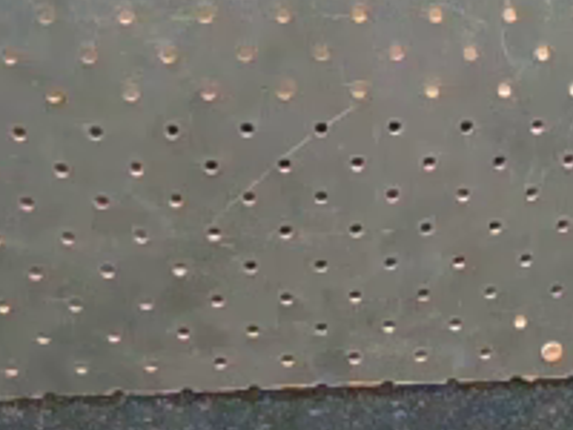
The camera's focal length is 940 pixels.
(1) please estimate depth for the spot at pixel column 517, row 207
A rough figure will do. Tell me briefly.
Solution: It's roughly 36 cm from the lens.
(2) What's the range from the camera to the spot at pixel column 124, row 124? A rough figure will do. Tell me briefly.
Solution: It's roughly 34 cm from the lens.
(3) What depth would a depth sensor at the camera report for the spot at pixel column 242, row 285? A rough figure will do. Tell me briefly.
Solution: I'd estimate 37 cm.
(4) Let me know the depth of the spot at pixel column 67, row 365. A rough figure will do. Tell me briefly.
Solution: That's 38 cm.
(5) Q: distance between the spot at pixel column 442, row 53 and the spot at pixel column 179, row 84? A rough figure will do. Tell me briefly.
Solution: About 9 cm, straight-line.
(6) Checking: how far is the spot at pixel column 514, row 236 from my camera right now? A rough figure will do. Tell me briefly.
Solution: Depth: 36 cm.
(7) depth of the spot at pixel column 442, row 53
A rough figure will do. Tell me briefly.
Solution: 34 cm, roughly.
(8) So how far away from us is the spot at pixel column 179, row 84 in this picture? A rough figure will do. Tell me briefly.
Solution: It's roughly 34 cm from the lens.
